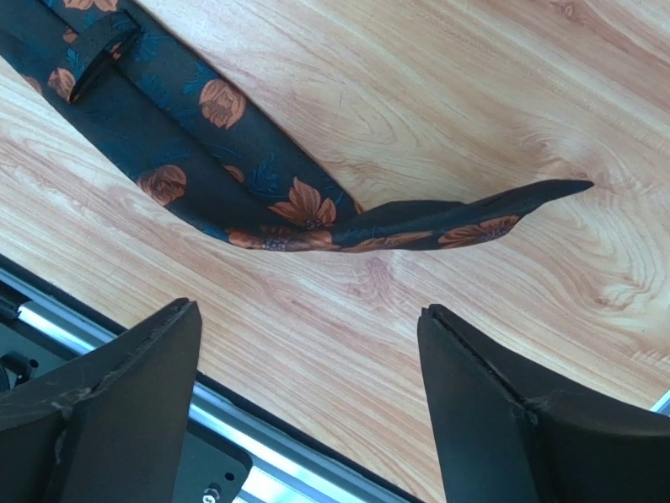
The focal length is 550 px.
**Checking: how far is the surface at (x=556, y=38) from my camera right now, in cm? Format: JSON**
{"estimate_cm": 23.5}

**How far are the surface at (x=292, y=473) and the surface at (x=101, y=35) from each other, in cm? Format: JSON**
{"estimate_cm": 26.6}

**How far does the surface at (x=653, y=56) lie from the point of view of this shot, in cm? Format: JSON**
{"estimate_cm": 23.2}

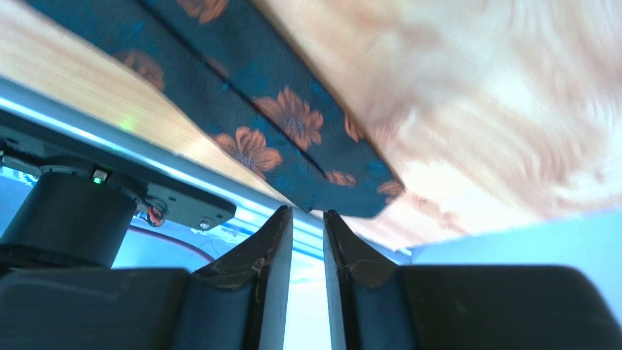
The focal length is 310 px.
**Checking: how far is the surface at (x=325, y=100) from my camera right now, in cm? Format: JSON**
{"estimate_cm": 14.6}

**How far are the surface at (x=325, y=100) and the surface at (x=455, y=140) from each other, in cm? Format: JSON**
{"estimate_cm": 7.0}

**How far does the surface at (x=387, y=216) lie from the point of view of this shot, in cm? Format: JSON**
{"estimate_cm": 25.4}

